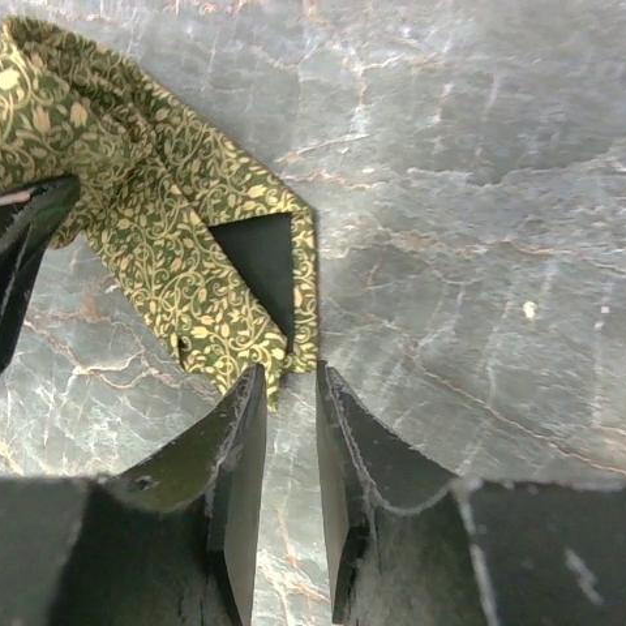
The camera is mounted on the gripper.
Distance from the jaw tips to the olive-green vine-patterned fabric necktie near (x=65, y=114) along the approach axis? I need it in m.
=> 0.076
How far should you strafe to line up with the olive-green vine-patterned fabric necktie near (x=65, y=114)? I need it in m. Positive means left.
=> +0.069
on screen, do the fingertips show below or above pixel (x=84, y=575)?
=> above
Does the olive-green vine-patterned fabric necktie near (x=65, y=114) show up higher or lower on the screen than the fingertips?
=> higher
